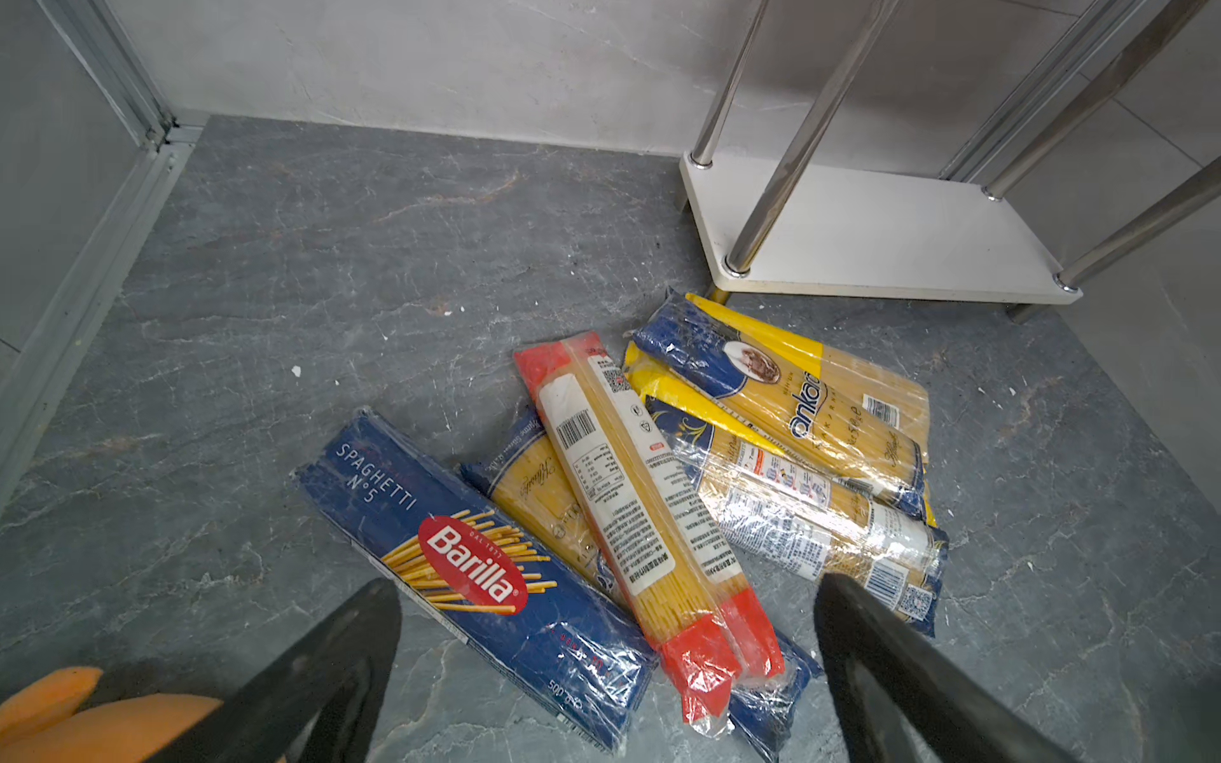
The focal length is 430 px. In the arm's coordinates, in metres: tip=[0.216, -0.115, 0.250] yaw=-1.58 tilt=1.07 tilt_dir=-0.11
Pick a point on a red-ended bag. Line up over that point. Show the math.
Red-ended bag: pixel (634, 503)
Going straight down, the gripper lands at: (546, 647)
Offset right in the picture ≈ 0.053 m
Offset up in the picture ≈ 0.077 m
Picture right, in the arm's axes = (cos(yaw), sin(yaw)) = (cos(-1.58), sin(-1.58)) = (-0.009, -1.000)
Picture up, in the arm's axes = (-sin(yaw), cos(yaw)) = (1.000, -0.009)
Move = offset right × picture right + offset up × picture up = 0.053 × (-0.009, -1.000) + 0.077 × (1.000, -0.009) = (0.077, -0.054) m
New position = tip + move = (0.216, -0.115) + (0.077, -0.054) = (0.293, -0.169) m
Length of the move = √(0.077² + (-0.054)²) = 0.094 m
Lined up already (within 0.02 m)? 0.094 ≥ 0.02, so no
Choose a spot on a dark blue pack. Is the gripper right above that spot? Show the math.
Dark blue pack: pixel (463, 561)
Going straight down, the gripper lands at: (546, 647)
Offset right in the picture ≈ -0.055 m
Offset up in the picture ≈ 0.044 m
Picture right, in the arm's axes = (cos(yaw), sin(yaw)) = (cos(-1.58), sin(-1.58)) = (-0.009, -1.000)
Picture up, in the arm's axes = (-sin(yaw), cos(yaw)) = (1.000, -0.009)
Move = offset right × picture right + offset up × picture up = -0.055 × (-0.009, -1.000) + 0.044 × (1.000, -0.009) = (0.044, 0.055) m
New position = tip + move = (0.216, -0.115) + (0.044, 0.055) = (0.260, -0.060) m
Length of the move = √(0.044² + 0.055²) = 0.070 m
Lined up (within 0.02 m)? 0.070 ≥ 0.02, so no
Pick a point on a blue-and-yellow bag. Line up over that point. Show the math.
Blue-and-yellow bag: pixel (806, 409)
Going straight down, the gripper lands at: (546, 647)
Offset right in the picture ≈ 0.212 m
Offset up in the picture ≈ 0.163 m
Picture right, in the arm's axes = (cos(yaw), sin(yaw)) = (cos(-1.58), sin(-1.58)) = (-0.009, -1.000)
Picture up, in the arm's axes = (-sin(yaw), cos(yaw)) = (1.000, -0.009)
Move = offset right × picture right + offset up × picture up = 0.212 × (-0.009, -1.000) + 0.163 × (1.000, -0.009) = (0.161, -0.213) m
New position = tip + move = (0.216, -0.115) + (0.161, -0.213) = (0.377, -0.328) m
Length of the move = √(0.161² + (-0.213)²) = 0.267 m
Lined up already (within 0.02 m)? 0.267 ≥ 0.02, so no
